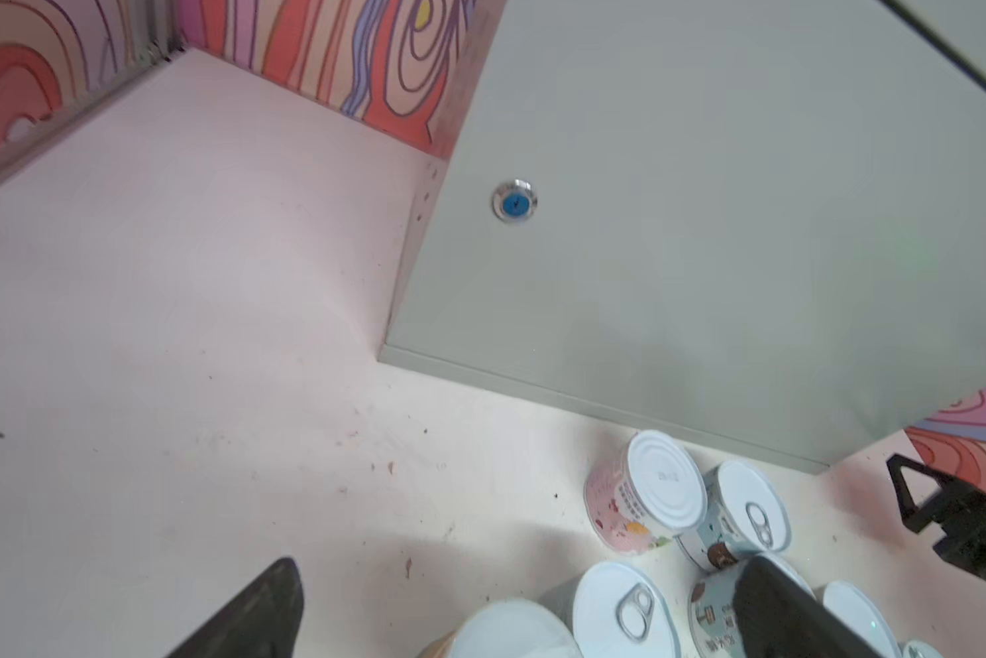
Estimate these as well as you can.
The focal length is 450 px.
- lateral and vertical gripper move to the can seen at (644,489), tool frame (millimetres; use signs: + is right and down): (+96, +157)
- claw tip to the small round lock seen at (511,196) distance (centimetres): 20.5
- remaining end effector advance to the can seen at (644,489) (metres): 0.182
